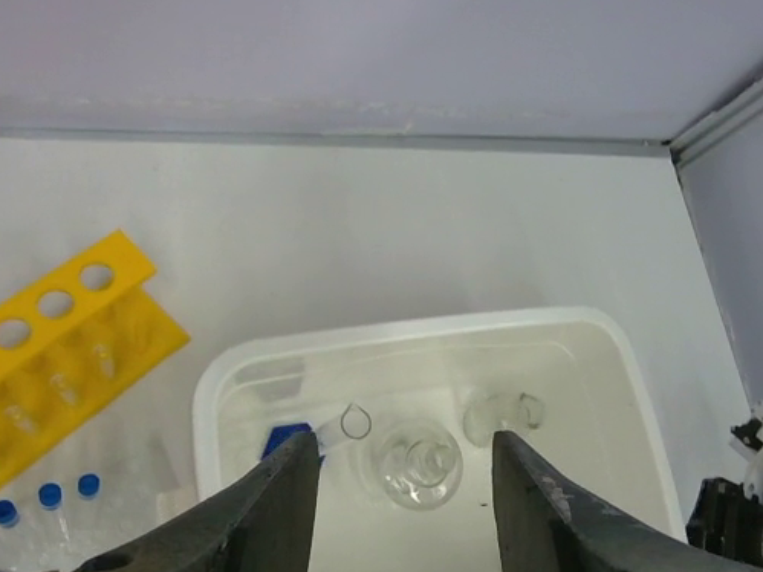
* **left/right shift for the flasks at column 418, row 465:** right by 0.4 inches
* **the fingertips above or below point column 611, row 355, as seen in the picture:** below
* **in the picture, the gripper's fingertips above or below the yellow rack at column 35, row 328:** below
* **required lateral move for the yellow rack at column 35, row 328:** left
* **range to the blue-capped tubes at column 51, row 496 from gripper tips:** 12.8 inches
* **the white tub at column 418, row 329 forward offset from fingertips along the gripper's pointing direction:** 7.5 inches
